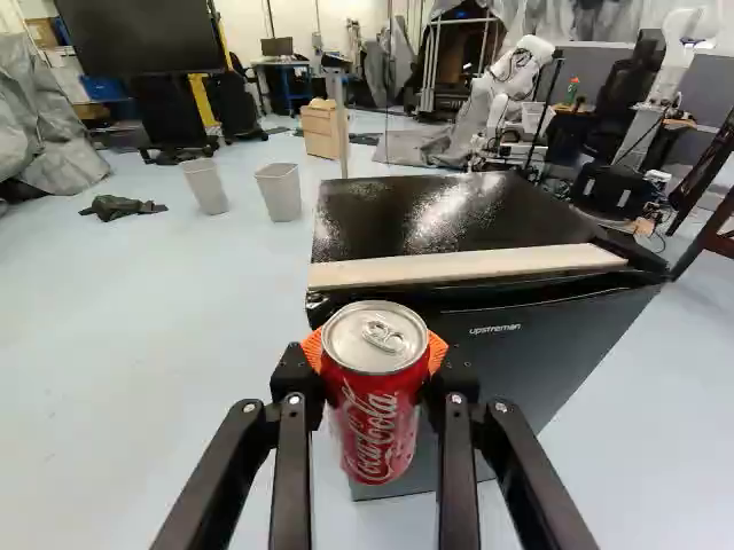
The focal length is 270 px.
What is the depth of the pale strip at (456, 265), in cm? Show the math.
True size ≈ 42.5 cm
Endpoints: (309, 276), (616, 255)
Apparent size = √((616 - 309)² + (276 - 255)²) = 308 px
Depth = focal length · true size / apparent size = 270 · 42.5 / 308 = 37.3 cm
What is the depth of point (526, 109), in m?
2.218
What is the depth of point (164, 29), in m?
2.554
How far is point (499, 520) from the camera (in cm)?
77.3
